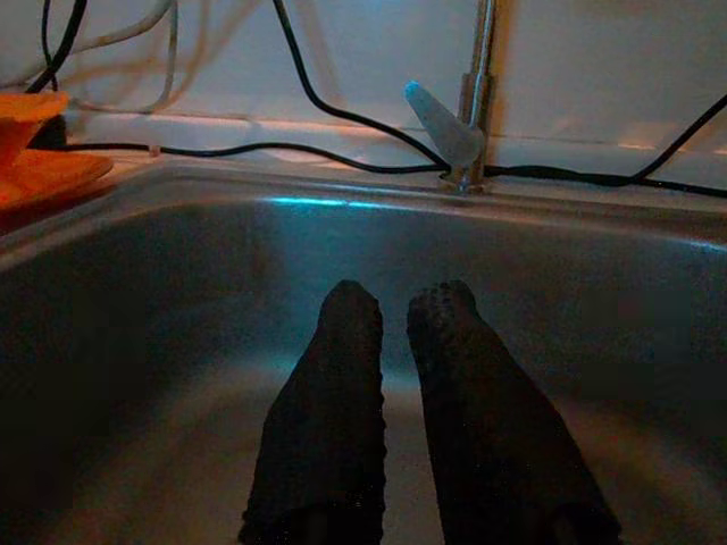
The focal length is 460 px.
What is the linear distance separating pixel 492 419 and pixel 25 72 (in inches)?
21.56

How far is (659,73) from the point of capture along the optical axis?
355 millimetres

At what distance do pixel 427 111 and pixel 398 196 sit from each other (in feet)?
0.221

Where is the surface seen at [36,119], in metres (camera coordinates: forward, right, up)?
(0.270, -0.198, 0.089)

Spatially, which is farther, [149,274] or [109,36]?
[109,36]

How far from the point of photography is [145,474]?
308mm

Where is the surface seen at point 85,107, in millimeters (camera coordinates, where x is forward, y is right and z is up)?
(455, -285, 162)

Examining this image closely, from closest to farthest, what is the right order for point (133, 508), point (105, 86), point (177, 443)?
point (133, 508) → point (177, 443) → point (105, 86)

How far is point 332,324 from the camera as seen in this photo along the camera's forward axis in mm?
84

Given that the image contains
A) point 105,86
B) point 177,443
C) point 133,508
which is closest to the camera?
point 133,508

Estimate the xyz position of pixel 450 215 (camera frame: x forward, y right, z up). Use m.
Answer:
(0.341, 0.063, 0.039)

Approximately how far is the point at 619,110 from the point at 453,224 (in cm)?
17.6

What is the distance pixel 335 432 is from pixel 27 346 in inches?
9.86

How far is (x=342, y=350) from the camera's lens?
0.075 metres

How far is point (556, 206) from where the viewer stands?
1.115 feet

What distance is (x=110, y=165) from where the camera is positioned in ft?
1.104

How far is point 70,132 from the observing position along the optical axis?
456 mm

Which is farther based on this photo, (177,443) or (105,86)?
(105,86)

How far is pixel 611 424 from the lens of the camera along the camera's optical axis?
0.352 meters

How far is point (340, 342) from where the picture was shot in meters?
0.078

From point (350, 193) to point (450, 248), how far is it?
3.49 inches

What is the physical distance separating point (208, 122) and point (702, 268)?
16.71 inches
